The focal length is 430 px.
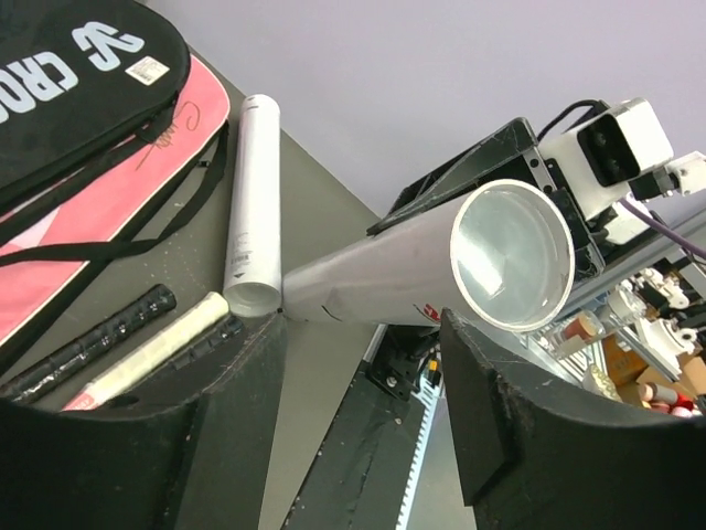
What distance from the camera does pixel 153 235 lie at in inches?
19.36

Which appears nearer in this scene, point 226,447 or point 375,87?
point 226,447

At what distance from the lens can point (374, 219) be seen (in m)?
0.821

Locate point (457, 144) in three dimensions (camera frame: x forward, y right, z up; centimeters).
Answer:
(77.2, 17.7, 21.8)

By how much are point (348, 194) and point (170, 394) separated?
0.752m

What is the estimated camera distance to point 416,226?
0.218 meters

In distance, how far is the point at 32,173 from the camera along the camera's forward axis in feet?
1.374

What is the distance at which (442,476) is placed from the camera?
0.544 m

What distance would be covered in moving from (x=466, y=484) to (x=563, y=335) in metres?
0.947

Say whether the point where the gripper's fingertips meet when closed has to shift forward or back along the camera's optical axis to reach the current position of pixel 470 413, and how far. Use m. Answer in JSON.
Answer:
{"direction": "back", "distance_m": 0.043}

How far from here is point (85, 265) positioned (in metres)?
0.409

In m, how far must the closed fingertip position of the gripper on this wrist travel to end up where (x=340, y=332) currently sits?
0.443

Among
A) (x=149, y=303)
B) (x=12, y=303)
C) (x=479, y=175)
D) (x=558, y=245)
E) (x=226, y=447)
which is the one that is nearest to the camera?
(x=226, y=447)

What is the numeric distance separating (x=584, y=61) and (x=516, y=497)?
0.750 m

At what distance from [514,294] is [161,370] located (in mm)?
323

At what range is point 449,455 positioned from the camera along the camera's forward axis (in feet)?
1.875

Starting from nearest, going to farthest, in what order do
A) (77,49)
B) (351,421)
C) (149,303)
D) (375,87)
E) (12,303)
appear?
(12,303) → (149,303) → (351,421) → (77,49) → (375,87)

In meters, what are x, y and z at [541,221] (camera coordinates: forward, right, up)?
(0.198, 0.084, 0.020)

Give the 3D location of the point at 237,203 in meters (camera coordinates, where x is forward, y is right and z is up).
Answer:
(0.558, -0.157, 0.080)

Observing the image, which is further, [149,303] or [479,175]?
[149,303]

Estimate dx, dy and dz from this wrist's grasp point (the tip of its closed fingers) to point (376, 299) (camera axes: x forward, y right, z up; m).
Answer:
(0.114, 0.010, -0.002)

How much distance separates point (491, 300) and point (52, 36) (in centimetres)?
64.8

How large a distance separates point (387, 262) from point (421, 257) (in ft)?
0.132

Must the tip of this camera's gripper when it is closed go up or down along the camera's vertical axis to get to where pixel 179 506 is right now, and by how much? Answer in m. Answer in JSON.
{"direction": "down", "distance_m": 0.020}

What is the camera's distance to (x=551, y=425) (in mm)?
60

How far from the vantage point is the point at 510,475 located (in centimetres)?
7.7
